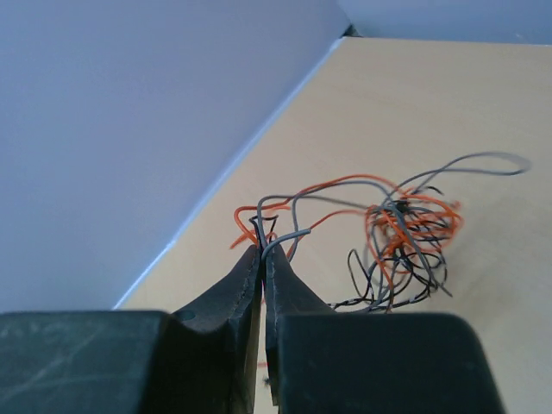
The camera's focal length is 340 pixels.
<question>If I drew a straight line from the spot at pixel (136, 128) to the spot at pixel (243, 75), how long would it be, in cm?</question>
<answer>Approximately 20.8 cm.</answer>
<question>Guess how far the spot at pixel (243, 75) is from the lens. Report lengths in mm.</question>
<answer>Roughly 605 mm.</answer>
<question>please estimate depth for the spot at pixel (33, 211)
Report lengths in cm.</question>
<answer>Close to 59.0 cm.</answer>
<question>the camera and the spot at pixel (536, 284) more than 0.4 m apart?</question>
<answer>No</answer>
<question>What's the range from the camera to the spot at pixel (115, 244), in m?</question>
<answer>0.670 m, roughly.</answer>
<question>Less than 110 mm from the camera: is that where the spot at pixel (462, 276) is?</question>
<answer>No</answer>
